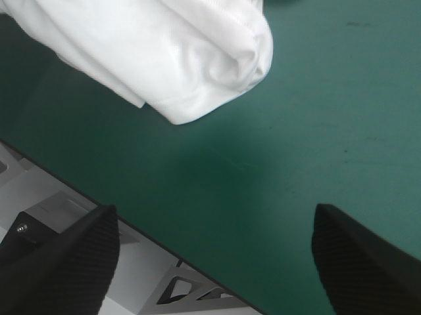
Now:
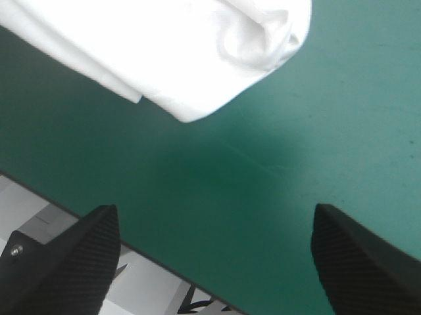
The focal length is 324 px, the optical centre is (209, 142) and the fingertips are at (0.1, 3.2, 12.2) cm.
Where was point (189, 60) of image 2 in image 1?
[182, 80]
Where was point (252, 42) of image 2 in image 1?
[229, 72]
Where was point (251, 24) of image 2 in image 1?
[228, 59]
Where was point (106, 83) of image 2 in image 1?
[119, 91]
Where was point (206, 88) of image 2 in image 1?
[194, 101]
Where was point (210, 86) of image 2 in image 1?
[196, 99]
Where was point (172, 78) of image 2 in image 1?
[168, 91]
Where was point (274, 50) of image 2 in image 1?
[245, 78]
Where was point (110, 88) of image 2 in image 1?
[122, 96]
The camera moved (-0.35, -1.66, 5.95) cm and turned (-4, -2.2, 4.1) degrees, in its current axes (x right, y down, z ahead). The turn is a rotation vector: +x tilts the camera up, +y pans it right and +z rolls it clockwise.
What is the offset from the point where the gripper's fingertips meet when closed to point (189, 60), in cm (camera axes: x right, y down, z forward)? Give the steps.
In image 1: (182, 80)
Lens distortion: small
Without the rotation = (182, 80) rotated by (4, 2.2, -4.1) degrees = (189, 58)
Parallax in y = 58 - 60 = -2 px, too small to triangulate
Depth by eye: about 17.1 cm
Right of the camera = (x - centre x) * depth / focal length = (189 - 209) * 17.1 / 324 = -1.1 cm
Down from the camera = (y - centre y) * depth / focal length = (60 - 142) * 17.1 / 324 = -4.3 cm
From the fingertips = (right, down, depth) - fingertips = (-1.1, -4.3, 17.1) - (0.1, 3.2, 12.2) = (-1.2, -7.5, 4.9) cm
Would the fingertips close on that exact spot? no
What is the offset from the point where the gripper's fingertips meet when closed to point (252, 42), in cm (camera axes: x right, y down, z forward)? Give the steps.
In image 1: (229, 72)
Lens distortion: small
Without the rotation = (229, 72) rotated by (4, 2.2, -4.1) degrees = (236, 46)
Parallax in x = 236 - 252 = -16 px
Pixels from centre = 236 - 209 = 27 px
Depth = (focal length * move right - pixels from centre * move ahead) / parallax = (324 * (-0.35) - 27 * 5.95) / (-16) = (-113.4 - 160.65) / (-16) = -274.05 / (-16) = 17.1 cm
Right of the camera = (x - centre x) * depth / focal length = (252 - 209) * 17.1 / 324 = 2.3 cm
Down from the camera = (y - centre y) * depth / focal length = (42 - 142) * 17.1 / 324 = -5.3 cm
From the fingertips = (right, down, depth) - fingertips = (2.3, -5.3, 17.1) - (0.1, 3.2, 12.2) = (2.2, -8.5, 4.9) cm
Would the fingertips close on that exact spot? no
